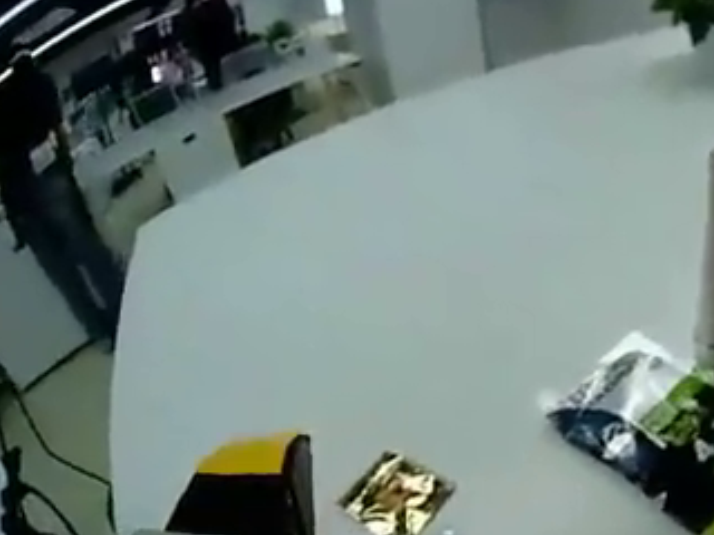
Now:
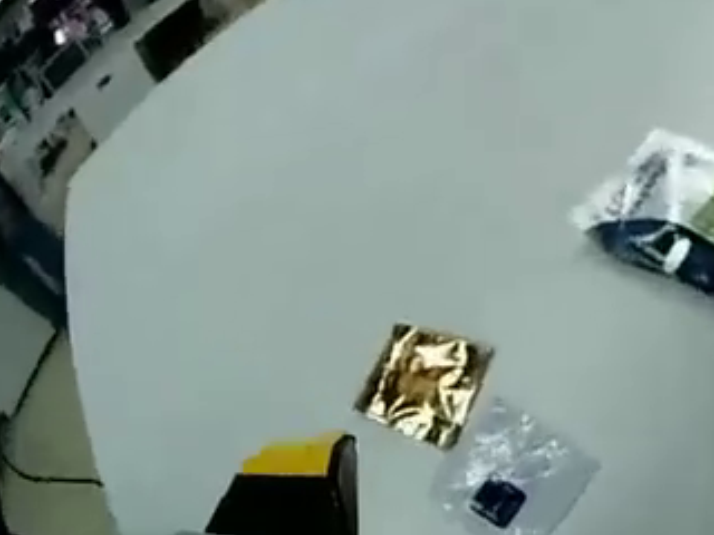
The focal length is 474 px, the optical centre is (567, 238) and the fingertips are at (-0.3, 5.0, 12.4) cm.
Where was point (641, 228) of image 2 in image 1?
[595, 418]
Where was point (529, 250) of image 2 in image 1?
[501, 419]
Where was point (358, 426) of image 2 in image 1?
[338, 516]
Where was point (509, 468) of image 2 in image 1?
out of view
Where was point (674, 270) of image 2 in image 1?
[612, 458]
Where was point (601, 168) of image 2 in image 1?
[578, 357]
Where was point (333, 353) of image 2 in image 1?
[333, 458]
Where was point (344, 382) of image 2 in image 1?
[336, 481]
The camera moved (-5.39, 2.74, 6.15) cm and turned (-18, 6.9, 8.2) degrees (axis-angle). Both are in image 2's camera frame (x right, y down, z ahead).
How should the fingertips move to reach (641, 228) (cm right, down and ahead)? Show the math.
Same point in image 1: (595, 418)
Lens distortion: small
Without the rotation = (595, 418) rotated by (18, -6.9, -8.2) degrees = (551, 260)
Shift in x = 551 - 641 = -90 px
Pixels from centre = 551 - 567 = -16 px
Depth = (focal length × move right - pixels from centre × move ahead) / shift = (474 × (-5.39) - (-16) × 6.15) / (-90) = (-2554.86 - (-98.4)) / (-90) = -2456.46 / (-90) = 27.3 cm
Right of the camera = (x - centre x) × depth / focal length = (641 - 567) × 27.3 / 474 = 4.3 cm
Down from the camera = (y - centre y) × depth / focal length = (228 - 238) × 27.3 / 474 = -0.6 cm
From the fingertips = (right, down, depth) - fingertips = (4.3, -0.6, 27.3) - (-0.3, 5.0, 12.4) = (4.6, -5.6, 14.9) cm
Between the fingers? no
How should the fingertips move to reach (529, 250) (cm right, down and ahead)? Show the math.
Same point in image 1: (501, 419)
Lens distortion: small
Without the rotation = (501, 419) rotated by (18, -6.9, -8.2) degrees = (463, 275)
Shift in x = 463 - 529 = -66 px
Pixels from centre = 463 - 567 = -104 px
Depth = (focal length × move right - pixels from centre × move ahead) / shift = (474 × (-5.39) - (-104) × 6.15) / (-66) = (-2554.86 - (-639.6)) / (-66) = -1915.26 / (-66) = 29.0 cm
Right of the camera = (x - centre x) × depth / focal length = (529 - 567) × 29.0 / 474 = -2.3 cm
Down from the camera = (y - centre y) × depth / focal length = (250 - 238) × 29.0 / 474 = 0.7 cm
From the fingertips = (right, down, depth) - fingertips = (-2.3, 0.7, 29.0) - (-0.3, 5.0, 12.4) = (-2.0, -4.3, 16.6) cm
Between the fingers? no
